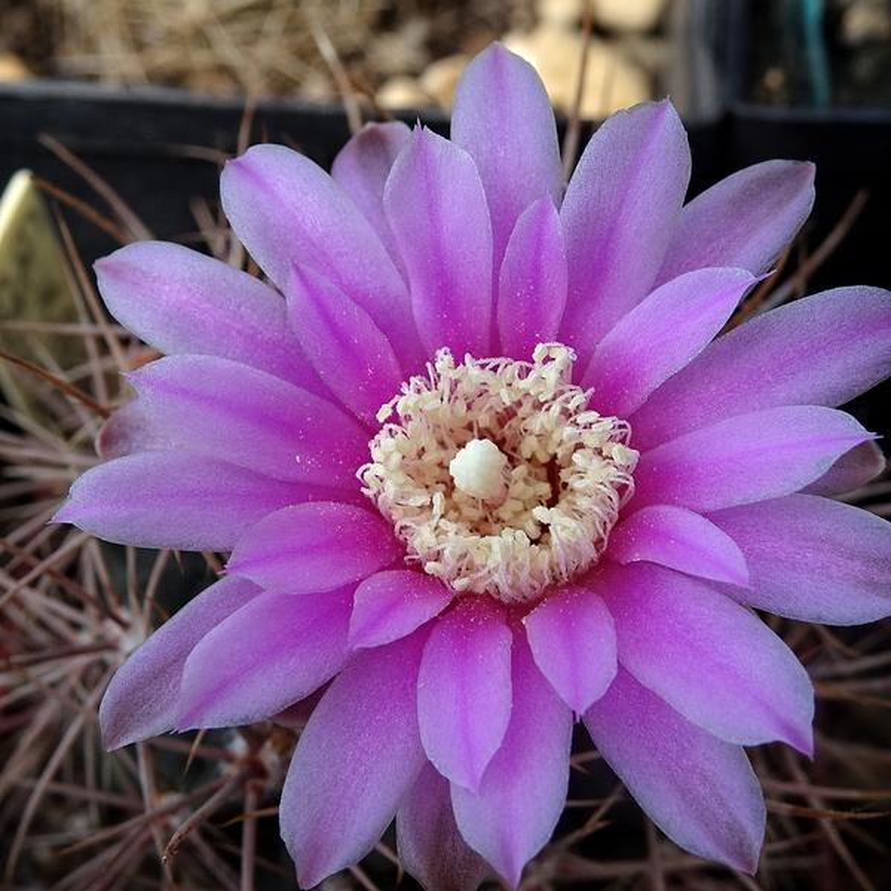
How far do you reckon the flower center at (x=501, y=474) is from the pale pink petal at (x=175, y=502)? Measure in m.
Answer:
0.022 metres
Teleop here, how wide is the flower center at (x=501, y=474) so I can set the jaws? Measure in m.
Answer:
0.016 metres
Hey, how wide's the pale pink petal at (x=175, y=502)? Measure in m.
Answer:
0.005 metres
